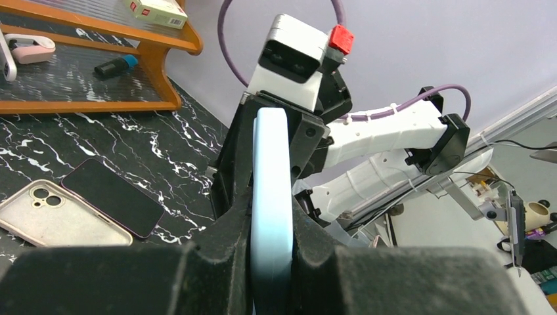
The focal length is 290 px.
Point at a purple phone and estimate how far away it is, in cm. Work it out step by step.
Pixel: (91, 182)
Edges: (74, 169), (156, 224)
Span in the image = √((156 - 74)² + (224 - 169)²) = 99 px
Physical span ≈ 14.6 cm
Depth = focal length × physical span / span in the image = 290 × 14.6 / 99 = 42.8 cm
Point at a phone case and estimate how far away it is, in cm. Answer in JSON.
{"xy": [66, 223], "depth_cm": 37.3}
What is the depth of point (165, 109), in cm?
62.7
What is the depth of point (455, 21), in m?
0.60
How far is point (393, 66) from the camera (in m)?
0.67
